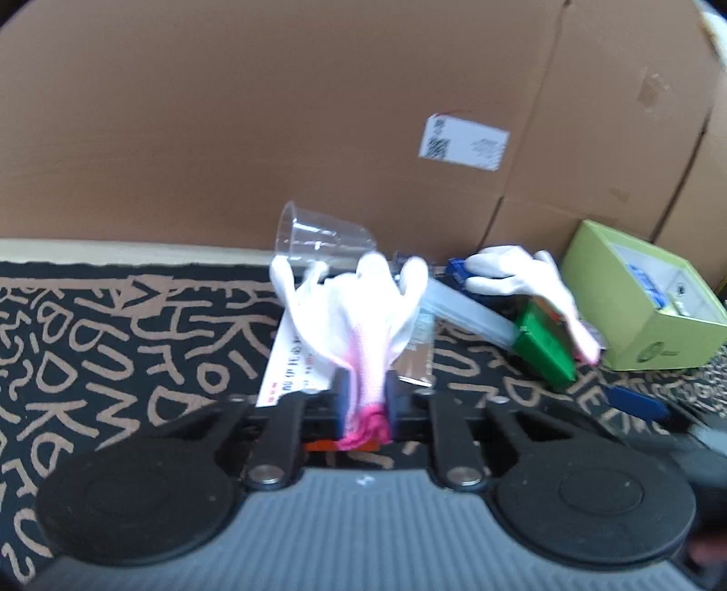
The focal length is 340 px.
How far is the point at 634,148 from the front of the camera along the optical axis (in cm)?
28.3

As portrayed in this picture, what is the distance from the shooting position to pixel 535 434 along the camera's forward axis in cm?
8.2

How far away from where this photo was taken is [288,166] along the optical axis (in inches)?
10.44

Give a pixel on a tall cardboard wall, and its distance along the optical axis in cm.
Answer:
[273,114], 23.3 cm

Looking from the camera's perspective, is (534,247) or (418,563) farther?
(534,247)

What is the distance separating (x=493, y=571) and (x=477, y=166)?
314 millimetres

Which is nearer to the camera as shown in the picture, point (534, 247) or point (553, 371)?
point (553, 371)

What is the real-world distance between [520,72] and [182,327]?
34.8cm

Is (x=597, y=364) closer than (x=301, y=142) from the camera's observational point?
No

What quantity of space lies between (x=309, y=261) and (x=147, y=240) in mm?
177

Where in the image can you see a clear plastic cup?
(318,237)

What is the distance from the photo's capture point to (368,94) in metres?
0.234

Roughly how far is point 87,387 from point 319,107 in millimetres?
265

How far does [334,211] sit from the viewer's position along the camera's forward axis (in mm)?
301

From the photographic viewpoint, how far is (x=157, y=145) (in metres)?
0.227

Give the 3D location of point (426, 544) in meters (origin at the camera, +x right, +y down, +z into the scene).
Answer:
(0.010, 0.040, 0.043)

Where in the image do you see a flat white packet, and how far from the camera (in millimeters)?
[291,359], 175 millimeters

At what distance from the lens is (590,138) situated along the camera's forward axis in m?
0.274

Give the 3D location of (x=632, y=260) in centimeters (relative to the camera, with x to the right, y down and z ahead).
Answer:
(37.9, -5.0, 36.3)

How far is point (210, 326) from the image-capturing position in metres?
0.227

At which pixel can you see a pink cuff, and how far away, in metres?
(359, 318), 0.165 metres
